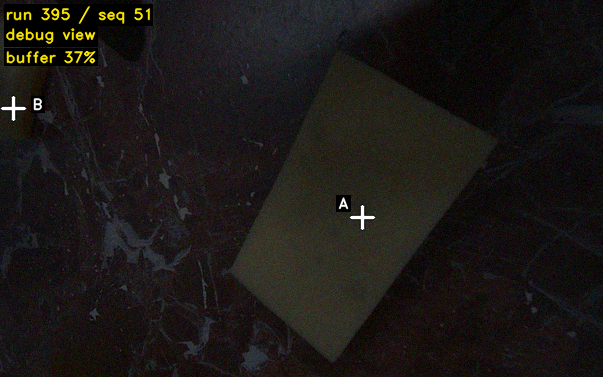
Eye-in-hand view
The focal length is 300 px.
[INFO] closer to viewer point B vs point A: point A
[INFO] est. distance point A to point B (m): 0.277
